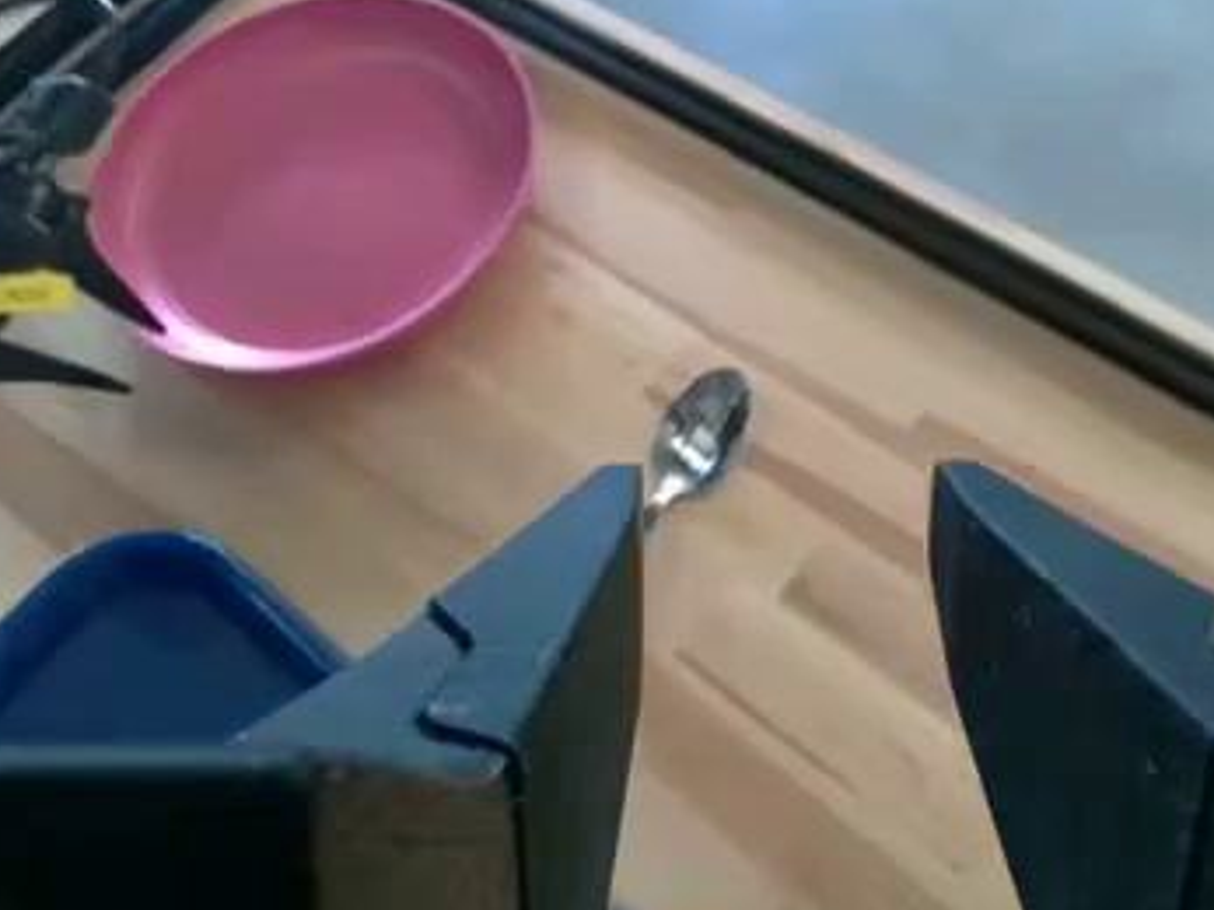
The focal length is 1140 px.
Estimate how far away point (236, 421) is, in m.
0.581
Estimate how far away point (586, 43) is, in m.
0.670
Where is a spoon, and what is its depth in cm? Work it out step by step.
Position in the image: (708, 418)
Edges: (652, 529), (732, 369)
Size in pixels = √((732 - 652)² + (529 - 369)²) = 179 px
True size ≈ 8.3 cm
Distance from the camera = focal length · true size / size in pixels = 1140 · 8.3 / 179 = 52.9 cm
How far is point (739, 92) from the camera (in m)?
0.640
